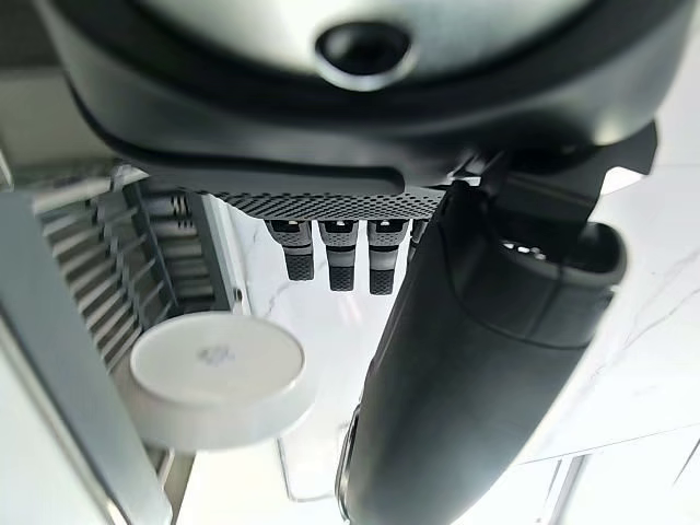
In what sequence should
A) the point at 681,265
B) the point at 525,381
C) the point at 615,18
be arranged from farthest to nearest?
the point at 681,265 → the point at 525,381 → the point at 615,18

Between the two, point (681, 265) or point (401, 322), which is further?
point (681, 265)

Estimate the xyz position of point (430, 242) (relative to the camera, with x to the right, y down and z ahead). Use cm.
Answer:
(1.3, -0.6, 6.5)

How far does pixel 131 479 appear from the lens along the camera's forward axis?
19.2cm

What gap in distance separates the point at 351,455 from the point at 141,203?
436mm

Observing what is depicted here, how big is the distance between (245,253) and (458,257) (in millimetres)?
617

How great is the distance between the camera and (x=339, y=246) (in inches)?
6.91

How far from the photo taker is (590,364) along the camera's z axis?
83.7 cm

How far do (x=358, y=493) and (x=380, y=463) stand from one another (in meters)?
0.016

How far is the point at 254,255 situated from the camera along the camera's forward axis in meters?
0.633

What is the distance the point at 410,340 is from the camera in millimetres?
70

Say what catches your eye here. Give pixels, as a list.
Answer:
- white plate [217,377]

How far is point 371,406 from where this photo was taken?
8.1 cm

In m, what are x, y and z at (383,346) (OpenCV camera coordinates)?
(0.004, 0.017, 0.078)

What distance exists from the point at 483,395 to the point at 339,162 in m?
0.054

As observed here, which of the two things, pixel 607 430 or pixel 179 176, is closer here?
pixel 179 176

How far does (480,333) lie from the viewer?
0.062 meters

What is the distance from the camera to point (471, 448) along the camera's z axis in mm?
72
